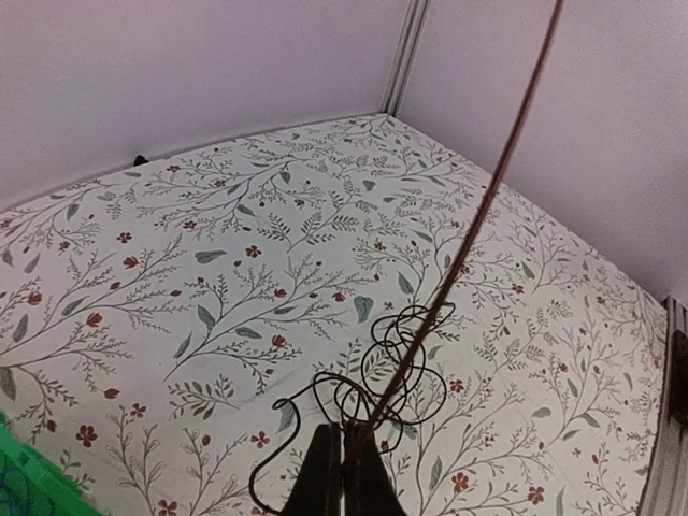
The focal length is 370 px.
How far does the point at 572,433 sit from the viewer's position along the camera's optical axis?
27.4cm

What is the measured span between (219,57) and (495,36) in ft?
1.678

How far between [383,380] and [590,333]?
296mm

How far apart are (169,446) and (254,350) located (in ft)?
0.343

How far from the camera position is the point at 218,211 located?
40.4cm

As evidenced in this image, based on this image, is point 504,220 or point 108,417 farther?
point 504,220

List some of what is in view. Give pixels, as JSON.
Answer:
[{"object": "cable", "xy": [504, 161]}]

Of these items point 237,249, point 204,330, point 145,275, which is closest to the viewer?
point 204,330

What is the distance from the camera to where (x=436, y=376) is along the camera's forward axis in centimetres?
30.3

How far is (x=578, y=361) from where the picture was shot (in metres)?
0.344

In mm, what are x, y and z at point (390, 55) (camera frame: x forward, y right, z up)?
(717, 110, 431)

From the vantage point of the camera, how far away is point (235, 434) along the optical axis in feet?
0.759

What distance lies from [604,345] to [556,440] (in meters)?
0.179

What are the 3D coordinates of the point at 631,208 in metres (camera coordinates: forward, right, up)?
(0.520, 0.530, 0.082)

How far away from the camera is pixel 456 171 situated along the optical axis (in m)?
0.624

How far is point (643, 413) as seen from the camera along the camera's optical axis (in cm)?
29.9

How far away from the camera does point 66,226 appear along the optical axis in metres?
0.333

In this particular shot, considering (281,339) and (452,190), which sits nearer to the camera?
(281,339)
